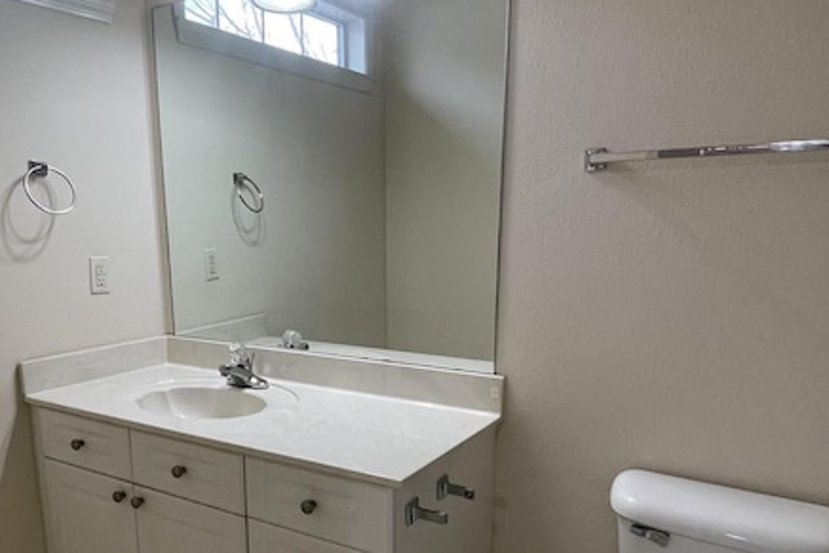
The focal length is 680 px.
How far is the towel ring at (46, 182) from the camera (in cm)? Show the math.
Edges: (21, 178), (77, 202)
Real size ≈ 17.3 cm
Size in pixels = √((77 - 21)² + (202 - 178)²) = 61 px
Depth = focal length · real size / size in pixels = 680 · 17.3 / 61 = 192.9 cm
